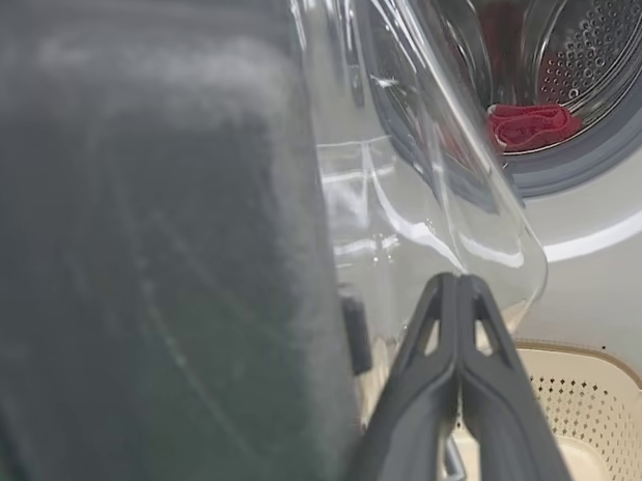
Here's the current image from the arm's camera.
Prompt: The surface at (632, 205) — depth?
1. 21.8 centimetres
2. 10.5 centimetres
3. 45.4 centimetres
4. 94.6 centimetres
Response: 3

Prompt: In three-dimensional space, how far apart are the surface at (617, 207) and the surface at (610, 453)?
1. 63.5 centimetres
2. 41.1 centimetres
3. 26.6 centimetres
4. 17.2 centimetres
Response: 3

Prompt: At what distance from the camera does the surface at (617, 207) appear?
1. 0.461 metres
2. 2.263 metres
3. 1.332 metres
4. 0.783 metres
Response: 1

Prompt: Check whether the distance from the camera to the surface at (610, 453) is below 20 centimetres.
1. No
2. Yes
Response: 1

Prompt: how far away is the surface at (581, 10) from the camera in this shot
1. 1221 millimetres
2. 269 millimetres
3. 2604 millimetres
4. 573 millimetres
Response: 4

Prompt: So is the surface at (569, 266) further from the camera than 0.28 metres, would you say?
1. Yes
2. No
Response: 1

